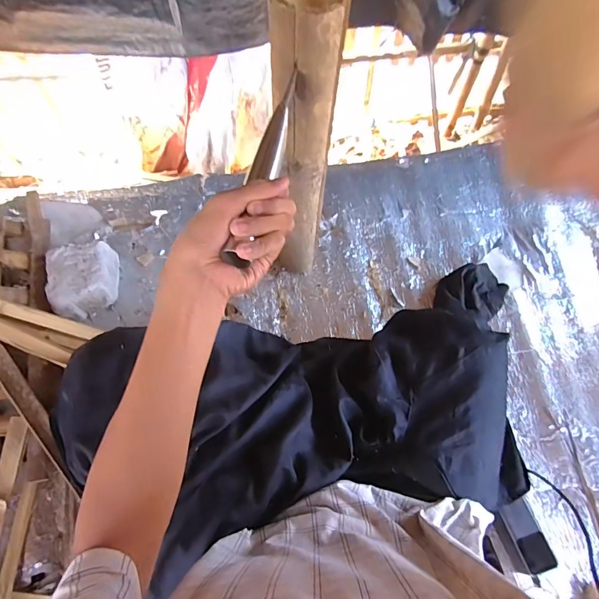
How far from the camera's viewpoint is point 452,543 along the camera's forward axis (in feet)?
1.349

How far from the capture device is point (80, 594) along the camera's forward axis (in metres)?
0.266

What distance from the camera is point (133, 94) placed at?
4.302 ft

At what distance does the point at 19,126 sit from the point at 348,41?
4.119 ft

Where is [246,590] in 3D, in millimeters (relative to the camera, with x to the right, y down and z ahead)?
(-40, 221, 278)

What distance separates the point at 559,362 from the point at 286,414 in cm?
57.7

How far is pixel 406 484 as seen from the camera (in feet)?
1.796

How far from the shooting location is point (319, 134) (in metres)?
0.534

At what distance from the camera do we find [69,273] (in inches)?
29.12

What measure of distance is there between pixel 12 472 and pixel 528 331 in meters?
0.988

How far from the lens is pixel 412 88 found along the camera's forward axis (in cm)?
155.0

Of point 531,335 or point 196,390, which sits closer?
point 196,390

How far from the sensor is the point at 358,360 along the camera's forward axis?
2.159 ft

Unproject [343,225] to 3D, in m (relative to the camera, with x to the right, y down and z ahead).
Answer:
(0.098, -0.162, 0.908)

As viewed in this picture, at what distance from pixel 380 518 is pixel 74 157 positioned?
5.757ft

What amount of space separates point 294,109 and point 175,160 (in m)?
1.134

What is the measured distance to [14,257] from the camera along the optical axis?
2.524 feet

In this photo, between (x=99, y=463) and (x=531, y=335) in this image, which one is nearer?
(x=99, y=463)

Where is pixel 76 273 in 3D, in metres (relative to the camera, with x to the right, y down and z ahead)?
(-0.420, -0.046, 0.739)

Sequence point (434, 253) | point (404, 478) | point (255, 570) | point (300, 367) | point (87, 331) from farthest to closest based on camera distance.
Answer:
point (434, 253), point (87, 331), point (300, 367), point (404, 478), point (255, 570)

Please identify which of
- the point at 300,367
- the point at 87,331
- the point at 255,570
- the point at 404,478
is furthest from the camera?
the point at 87,331

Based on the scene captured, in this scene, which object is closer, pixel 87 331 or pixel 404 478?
pixel 404 478

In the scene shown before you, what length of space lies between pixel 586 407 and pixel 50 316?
1029 mm
